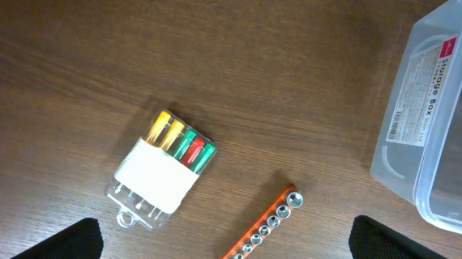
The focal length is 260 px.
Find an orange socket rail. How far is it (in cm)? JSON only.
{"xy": [290, 188], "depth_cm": 27.0}
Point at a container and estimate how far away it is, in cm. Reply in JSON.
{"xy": [429, 159], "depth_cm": 17.2}
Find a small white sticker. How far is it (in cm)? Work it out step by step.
Location: (429, 63)
Edges: (404, 143), (434, 46)
Apparent span = √((434 − 404)² + (143 − 46)²) = 102 px
Real span ≈ 7.7 cm
Depth = focal length × real span / apparent span = 260 × 7.7 / 102 = 19.6 cm
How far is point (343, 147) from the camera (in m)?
0.269
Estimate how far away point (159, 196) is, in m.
0.258
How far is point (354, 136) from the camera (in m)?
0.268
